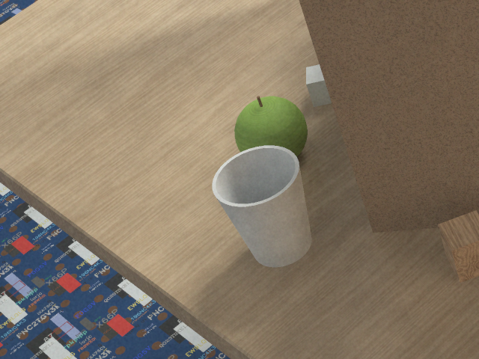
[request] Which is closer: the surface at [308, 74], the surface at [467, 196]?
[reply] surface at [467, 196]
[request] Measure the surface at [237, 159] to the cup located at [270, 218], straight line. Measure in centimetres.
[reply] 6.4
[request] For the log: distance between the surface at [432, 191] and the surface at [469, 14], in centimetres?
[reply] 16.1
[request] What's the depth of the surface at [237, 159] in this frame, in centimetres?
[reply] 92.2
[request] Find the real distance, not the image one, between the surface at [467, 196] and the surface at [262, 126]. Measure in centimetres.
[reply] 19.1
